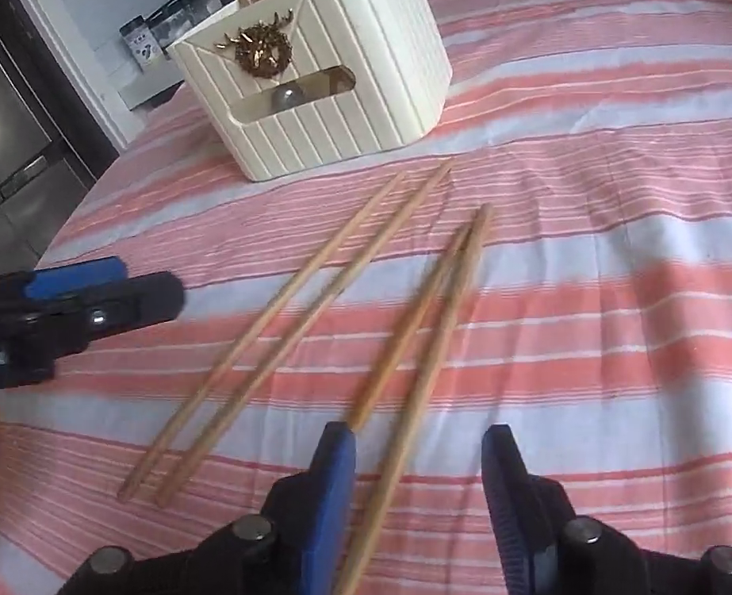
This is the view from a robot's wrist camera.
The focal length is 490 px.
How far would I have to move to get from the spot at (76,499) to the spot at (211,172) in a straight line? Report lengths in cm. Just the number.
29.1
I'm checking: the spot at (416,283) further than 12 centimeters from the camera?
yes
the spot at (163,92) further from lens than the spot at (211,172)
yes
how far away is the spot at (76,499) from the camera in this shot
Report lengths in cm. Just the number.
21.6
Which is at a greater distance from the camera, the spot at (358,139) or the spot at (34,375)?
spot at (358,139)
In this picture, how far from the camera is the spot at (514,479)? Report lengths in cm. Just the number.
9.2
